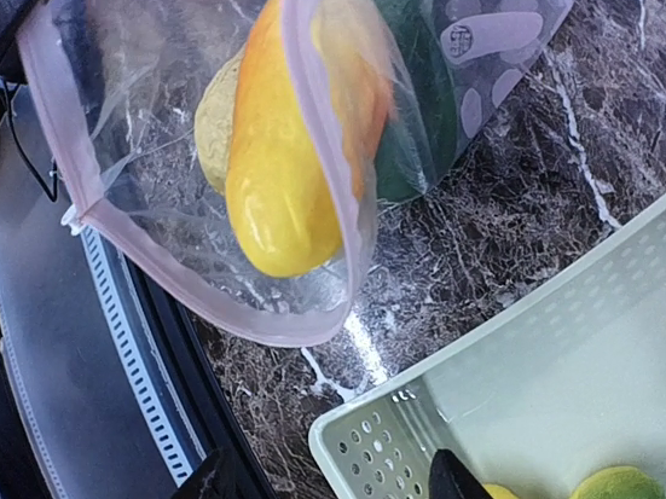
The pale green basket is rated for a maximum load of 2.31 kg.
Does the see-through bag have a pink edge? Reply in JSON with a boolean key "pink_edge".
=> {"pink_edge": true}
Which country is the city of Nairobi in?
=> Nairobi is in Kenya.
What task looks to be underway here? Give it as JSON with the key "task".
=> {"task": "moving produce-like items between a clear bag and a plastic basket"}
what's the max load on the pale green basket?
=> 2.31 kg
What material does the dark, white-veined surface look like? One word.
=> Marble
Is the zipper at 173,278 further back in the scene than the orange fruit at 282,151? Return a boolean.
=> True
